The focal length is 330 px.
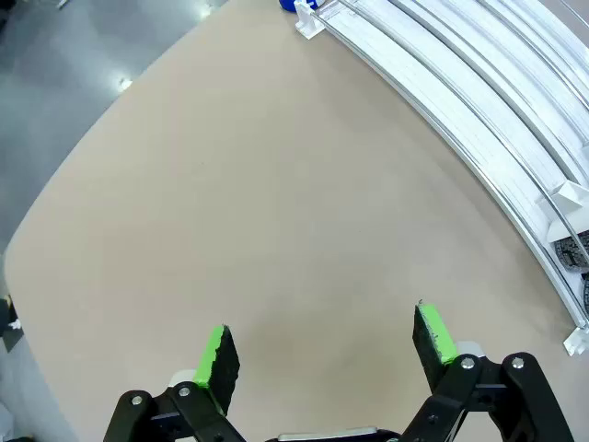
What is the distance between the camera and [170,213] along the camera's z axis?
0.924ft

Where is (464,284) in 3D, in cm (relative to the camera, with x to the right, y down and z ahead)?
(12.8, 4.4, 22.6)

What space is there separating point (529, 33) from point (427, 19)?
4.28 inches

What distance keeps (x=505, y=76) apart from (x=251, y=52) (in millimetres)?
232

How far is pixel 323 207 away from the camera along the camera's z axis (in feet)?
0.835

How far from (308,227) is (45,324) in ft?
1.096

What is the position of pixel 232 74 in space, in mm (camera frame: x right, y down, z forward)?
(-57, -140, 285)

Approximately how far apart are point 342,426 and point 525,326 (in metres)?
0.166

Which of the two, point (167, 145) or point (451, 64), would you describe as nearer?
point (451, 64)

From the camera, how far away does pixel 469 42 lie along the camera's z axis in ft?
0.778

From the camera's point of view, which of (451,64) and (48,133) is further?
(48,133)

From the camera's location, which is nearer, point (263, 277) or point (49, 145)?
point (263, 277)

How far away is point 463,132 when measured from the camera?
231 millimetres

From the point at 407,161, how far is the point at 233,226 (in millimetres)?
147

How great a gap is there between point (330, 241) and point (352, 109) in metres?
0.109

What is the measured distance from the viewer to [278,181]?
0.264 meters

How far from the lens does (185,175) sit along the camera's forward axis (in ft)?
0.927

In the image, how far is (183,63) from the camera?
0.299 m

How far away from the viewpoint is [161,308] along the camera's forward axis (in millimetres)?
274

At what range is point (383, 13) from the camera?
0.256 meters

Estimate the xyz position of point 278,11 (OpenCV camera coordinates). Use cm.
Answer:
(-1.6, -21.1, 28.4)
